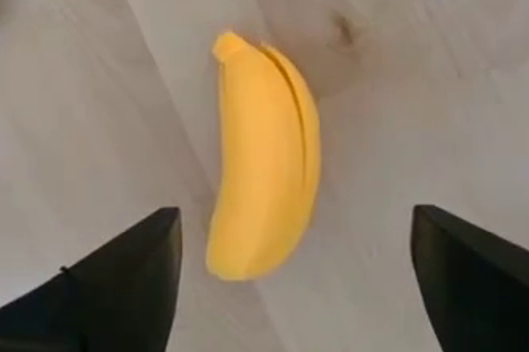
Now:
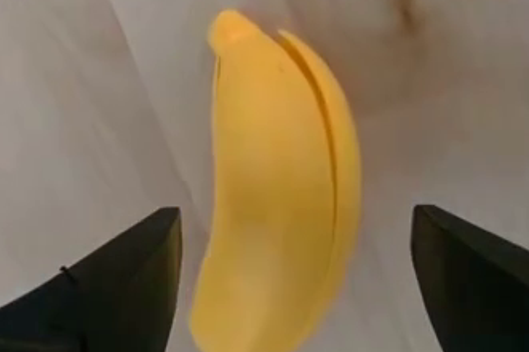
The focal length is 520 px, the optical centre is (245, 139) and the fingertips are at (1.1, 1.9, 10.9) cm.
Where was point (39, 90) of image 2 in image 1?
[85, 94]
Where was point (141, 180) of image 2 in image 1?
[164, 159]
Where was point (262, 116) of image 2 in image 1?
[254, 106]
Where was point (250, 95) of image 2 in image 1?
[246, 86]
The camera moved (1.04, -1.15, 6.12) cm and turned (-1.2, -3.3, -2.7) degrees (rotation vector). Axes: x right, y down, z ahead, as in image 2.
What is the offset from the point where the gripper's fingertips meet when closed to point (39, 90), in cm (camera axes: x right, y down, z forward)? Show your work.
In image 1: (85, 94)
Lens distortion: small
Without the rotation = (85, 94) rotated by (1.2, 3.3, 2.7) degrees = (119, 77)
Disparity in x = 119 − 39 = 80 px
Pixels from centre = 119 − 245 = -126 px
Depth = (focal length × move right − pixels from centre × move ahead) / disparity = (520 × 1.04 − (-126) × 6.12) / 80 = (540.8 − (-771.12)) / 80 = 1311.92 / 80 = 16.4 cm
Right of the camera = (x − centre x) × depth / focal length = (39 − 245) × 16.4 / 520 = -6.5 cm
Down from the camera = (y − centre y) × depth / focal length = (90 − 139) × 16.4 / 520 = -1.5 cm
Offset = (right, down, depth) − fingertips = (-6.5, -1.5, 16.4) − (1.1, 1.9, 10.9) = (-7.6, -3.4, 5.5) cm
Is that point where the fingertips would close? no
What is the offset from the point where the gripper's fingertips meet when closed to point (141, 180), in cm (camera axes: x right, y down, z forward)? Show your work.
In image 1: (164, 159)
Lens distortion: small
Without the rotation = (164, 159) rotated by (1.2, 3.3, 2.7) degrees = (194, 145)
Disparity in x = 194 − 141 = 53 px
Pixels from centre = 194 − 245 = -51 px
Depth = (focal length × move right − pixels from centre × move ahead) / disparity = (520 × 1.04 − (-51) × 6.12) / 53 = (540.8 − (-312.12)) / 53 = 852.92 / 53 = 16.1 cm
Right of the camera = (x − centre x) × depth / focal length = (141 − 245) × 16.1 / 520 = -3.2 cm
Down from the camera = (y − centre y) × depth / focal length = (180 − 139) × 16.1 / 520 = 1.3 cm
Offset = (right, down, depth) − fingertips = (-3.2, 1.3, 16.1) − (1.1, 1.9, 10.9) = (-4.3, -0.6, 5.2) cm
Is that point where the fingertips would close? no
